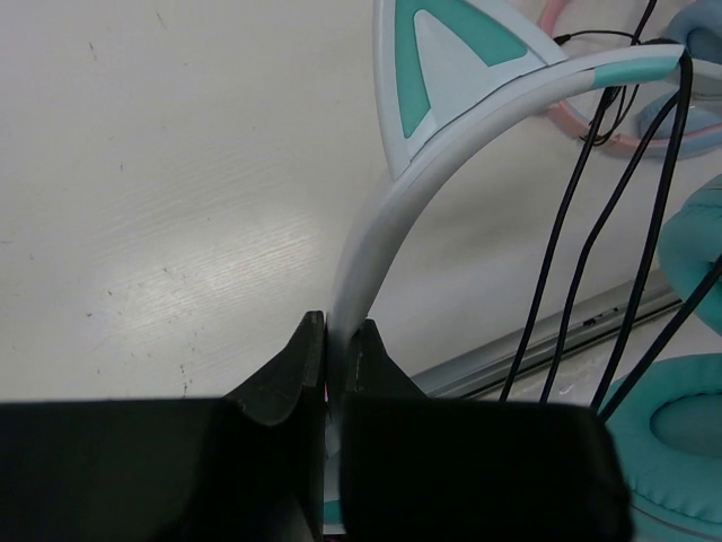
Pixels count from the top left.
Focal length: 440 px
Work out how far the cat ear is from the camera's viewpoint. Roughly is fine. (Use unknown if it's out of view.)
approx. 107 mm
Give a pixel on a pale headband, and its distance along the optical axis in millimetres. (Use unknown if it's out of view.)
371,226, 115 mm
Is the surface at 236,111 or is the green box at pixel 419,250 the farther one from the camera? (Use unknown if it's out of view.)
unknown
